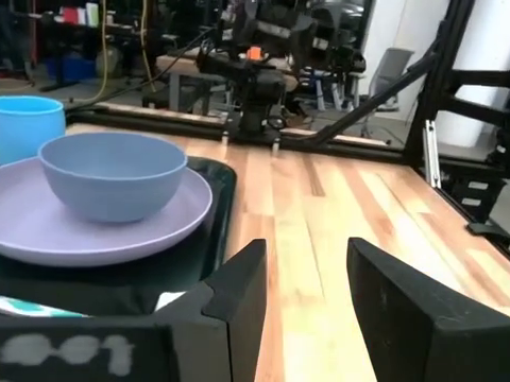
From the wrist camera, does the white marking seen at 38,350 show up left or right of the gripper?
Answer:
left
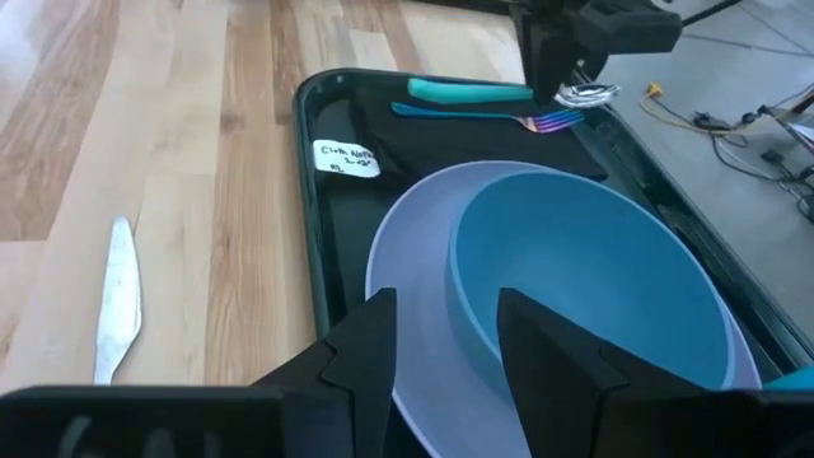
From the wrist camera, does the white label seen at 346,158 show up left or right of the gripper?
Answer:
left
